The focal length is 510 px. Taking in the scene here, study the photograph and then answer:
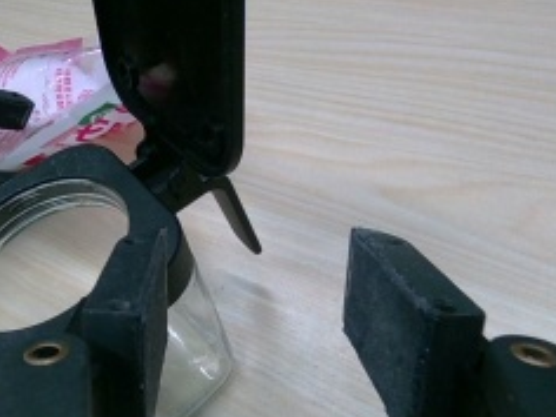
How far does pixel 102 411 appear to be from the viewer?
0.069m

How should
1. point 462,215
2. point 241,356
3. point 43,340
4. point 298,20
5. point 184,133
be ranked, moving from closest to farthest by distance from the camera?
point 43,340, point 184,133, point 241,356, point 462,215, point 298,20

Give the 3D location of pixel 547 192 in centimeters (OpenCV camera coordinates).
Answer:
(11.6, -0.7, 23.8)

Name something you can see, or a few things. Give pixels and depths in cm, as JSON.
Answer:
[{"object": "jar", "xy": [69, 281], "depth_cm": 23.8}]

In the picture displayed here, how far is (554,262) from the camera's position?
0.214 m

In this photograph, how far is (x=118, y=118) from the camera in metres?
0.294

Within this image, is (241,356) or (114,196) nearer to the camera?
(114,196)

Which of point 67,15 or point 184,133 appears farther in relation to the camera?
point 67,15

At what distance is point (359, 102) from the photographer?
0.297 metres

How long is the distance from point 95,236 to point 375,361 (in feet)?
0.651

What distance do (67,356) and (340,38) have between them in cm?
31.5

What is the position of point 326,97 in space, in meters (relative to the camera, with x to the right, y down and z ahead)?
(0.026, -0.063, 0.305)

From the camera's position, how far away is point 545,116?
270 millimetres

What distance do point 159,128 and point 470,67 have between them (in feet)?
0.699

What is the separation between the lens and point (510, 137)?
26.4 centimetres

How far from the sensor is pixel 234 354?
0.203m

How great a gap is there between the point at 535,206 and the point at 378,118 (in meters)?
0.090

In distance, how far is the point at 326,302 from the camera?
213 mm
